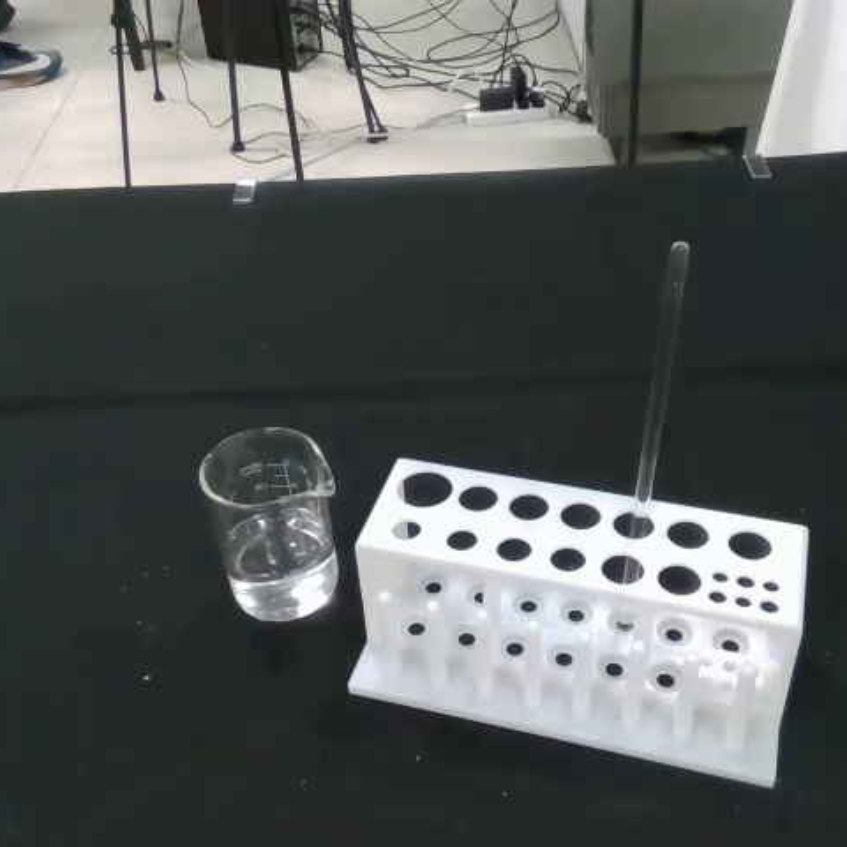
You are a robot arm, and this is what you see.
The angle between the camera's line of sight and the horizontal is 40°.
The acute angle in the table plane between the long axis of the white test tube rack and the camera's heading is 69°.
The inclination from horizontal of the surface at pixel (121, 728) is 0°.
